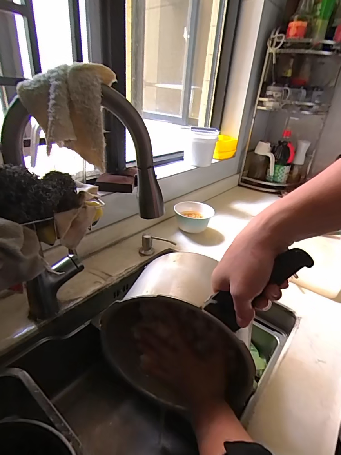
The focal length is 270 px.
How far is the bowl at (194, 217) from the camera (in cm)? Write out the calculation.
Opposite edges: (174, 212), (214, 212)
Real size ~ 13.1 cm
Size in the image = 214 - 174 = 40 px
Distance from the camera = focal length * real size / size in the image = 270 * 13.1 / 40 = 88.4 cm
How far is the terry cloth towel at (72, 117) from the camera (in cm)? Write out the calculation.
Opposite edges: (101, 64), (101, 172)
Real size ~ 13.9 cm
Size in the image = 172 - 64 = 108 px
Distance from the camera = focal length * real size / size in the image = 270 * 13.9 / 108 = 34.8 cm
